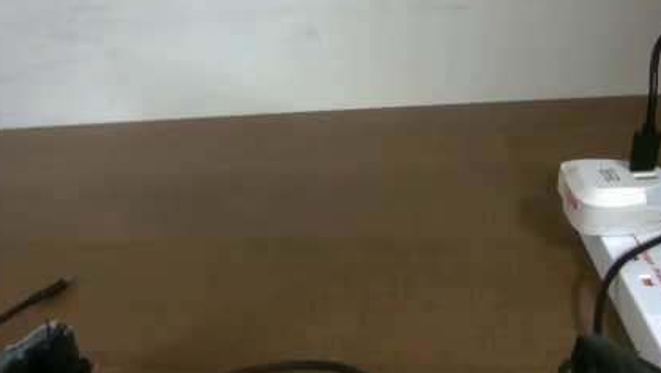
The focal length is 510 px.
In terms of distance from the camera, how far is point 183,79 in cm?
62.9

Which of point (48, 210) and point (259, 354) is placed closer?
point (259, 354)

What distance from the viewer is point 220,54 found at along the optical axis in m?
0.608

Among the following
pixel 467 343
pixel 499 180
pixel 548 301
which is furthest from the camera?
pixel 499 180

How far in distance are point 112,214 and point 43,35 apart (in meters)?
0.292

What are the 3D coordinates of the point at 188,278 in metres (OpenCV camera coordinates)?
(-0.106, 0.069, 0.385)

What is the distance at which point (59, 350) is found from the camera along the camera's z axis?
88 mm

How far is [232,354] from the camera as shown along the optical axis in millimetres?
319

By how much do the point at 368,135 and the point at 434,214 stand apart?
166 mm

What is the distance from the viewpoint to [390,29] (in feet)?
1.891

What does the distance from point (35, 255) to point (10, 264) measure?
20mm

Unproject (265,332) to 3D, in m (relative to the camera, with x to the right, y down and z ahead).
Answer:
(-0.041, 0.093, 0.331)

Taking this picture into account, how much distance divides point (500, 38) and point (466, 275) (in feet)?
1.076

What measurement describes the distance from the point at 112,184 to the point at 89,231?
0.081 meters

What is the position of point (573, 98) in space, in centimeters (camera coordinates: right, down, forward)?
(28.5, -10.3, 59.7)

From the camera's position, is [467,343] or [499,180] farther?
[499,180]

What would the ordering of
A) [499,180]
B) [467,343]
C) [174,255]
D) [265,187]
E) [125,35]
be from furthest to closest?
[125,35] → [265,187] → [499,180] → [174,255] → [467,343]

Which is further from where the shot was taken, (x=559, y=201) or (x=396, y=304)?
(x=559, y=201)

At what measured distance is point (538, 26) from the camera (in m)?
0.562

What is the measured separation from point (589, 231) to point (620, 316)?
57mm

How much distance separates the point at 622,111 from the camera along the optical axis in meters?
0.556

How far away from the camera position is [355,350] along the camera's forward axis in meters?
0.313

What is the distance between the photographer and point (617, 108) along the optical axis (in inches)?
22.26
